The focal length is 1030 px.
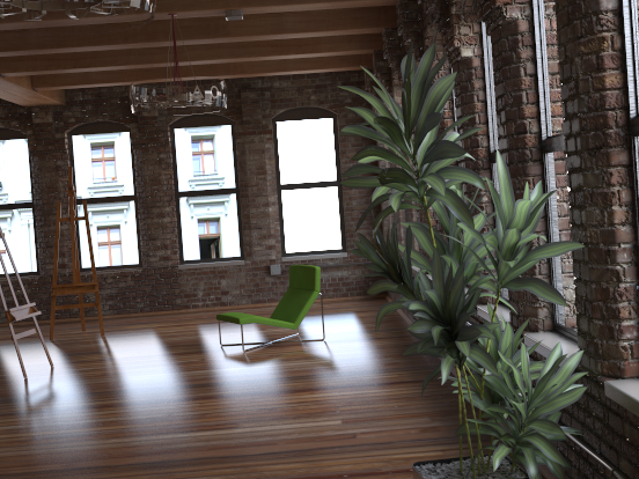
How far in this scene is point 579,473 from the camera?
4628mm

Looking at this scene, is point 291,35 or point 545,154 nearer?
point 545,154

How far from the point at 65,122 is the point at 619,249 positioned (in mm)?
11796

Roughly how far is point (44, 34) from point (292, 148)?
34.3ft

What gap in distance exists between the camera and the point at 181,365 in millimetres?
9926

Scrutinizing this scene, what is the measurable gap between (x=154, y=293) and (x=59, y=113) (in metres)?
2.89

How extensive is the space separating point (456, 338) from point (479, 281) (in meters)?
0.42

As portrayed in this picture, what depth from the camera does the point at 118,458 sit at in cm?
635

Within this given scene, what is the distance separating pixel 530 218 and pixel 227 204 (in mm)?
11254

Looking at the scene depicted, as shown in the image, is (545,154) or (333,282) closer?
(545,154)

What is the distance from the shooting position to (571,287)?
204 inches

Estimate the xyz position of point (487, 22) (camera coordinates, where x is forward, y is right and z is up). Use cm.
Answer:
(593, 98, 127)

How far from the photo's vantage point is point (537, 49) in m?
5.47

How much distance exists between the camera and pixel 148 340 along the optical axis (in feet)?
39.2

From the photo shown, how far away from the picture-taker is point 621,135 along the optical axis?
4058 mm

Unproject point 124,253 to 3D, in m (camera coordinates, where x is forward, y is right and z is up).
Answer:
(15.00, -2.83, -0.21)

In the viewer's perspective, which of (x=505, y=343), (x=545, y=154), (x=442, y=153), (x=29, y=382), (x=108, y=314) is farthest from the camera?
(x=108, y=314)

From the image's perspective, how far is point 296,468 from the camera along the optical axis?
5.80 m

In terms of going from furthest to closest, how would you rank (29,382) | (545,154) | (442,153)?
(29,382) → (545,154) → (442,153)

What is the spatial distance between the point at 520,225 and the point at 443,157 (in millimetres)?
389

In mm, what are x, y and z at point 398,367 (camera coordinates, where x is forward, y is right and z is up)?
(8851, 685, -1101)

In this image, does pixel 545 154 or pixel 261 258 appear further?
pixel 261 258

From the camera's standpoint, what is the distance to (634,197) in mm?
4044
